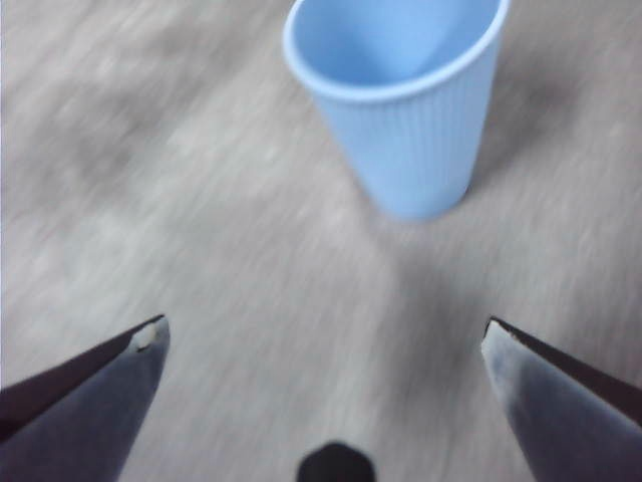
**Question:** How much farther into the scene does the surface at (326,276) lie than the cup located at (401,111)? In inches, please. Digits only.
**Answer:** 3.5

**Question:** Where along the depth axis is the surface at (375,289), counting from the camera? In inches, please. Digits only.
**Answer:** 9.2

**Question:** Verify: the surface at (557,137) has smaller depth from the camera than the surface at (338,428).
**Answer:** no

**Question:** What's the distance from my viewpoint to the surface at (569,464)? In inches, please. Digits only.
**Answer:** 3.8

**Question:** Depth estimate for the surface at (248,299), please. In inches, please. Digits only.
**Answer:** 9.9

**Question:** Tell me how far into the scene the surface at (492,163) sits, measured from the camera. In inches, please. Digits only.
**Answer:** 9.8

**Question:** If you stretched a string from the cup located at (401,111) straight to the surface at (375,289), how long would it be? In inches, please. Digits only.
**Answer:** 4.1

